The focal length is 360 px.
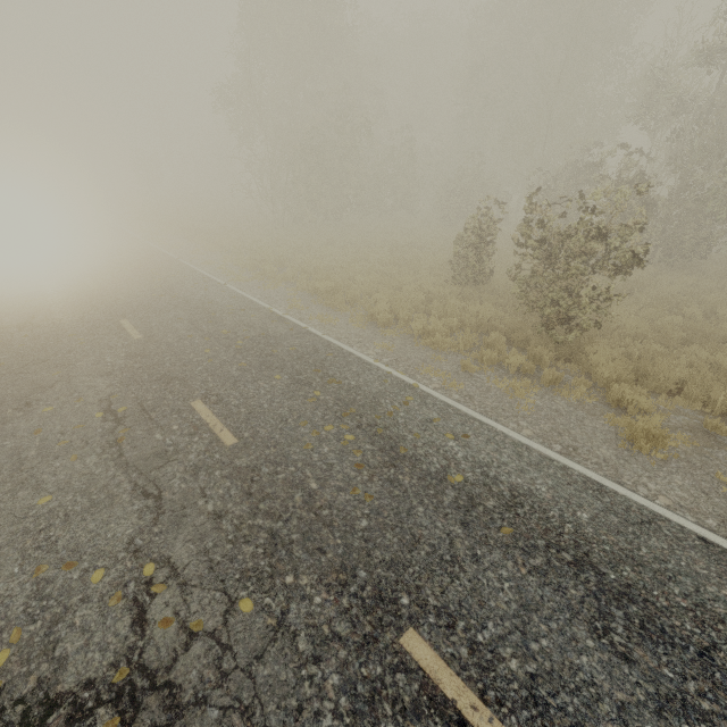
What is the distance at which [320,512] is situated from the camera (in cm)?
451

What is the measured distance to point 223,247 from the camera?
721 inches

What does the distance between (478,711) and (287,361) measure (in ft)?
20.8

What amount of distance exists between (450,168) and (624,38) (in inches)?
511

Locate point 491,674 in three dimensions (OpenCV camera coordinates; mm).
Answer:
(1097, 2668, 3121)

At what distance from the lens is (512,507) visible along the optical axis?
4.70m

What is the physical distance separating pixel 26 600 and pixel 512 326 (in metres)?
10.3

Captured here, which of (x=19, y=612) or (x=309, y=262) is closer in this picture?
(x=19, y=612)

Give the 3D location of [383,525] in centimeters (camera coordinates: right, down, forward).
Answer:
(24, 195, 438)

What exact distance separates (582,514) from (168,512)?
5.21 meters

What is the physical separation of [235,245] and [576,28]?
19534mm

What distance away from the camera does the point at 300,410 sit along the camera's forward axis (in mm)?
6363

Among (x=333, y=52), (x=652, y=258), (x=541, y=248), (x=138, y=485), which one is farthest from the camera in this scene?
(x=333, y=52)

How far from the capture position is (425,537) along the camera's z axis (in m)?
4.25

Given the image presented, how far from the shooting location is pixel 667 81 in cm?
1469

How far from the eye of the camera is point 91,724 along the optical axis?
284 cm

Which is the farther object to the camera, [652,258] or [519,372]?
[652,258]

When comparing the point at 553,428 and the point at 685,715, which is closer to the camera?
the point at 685,715

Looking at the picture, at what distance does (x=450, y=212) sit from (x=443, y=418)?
22306mm

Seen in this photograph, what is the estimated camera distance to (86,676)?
122 inches

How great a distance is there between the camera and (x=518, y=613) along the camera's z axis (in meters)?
3.55

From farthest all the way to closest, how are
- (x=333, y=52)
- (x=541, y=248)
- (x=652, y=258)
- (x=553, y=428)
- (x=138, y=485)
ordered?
(x=333, y=52) → (x=652, y=258) → (x=541, y=248) → (x=553, y=428) → (x=138, y=485)

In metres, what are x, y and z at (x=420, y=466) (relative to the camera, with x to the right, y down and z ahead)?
(0.83, 1.49, 5.28)
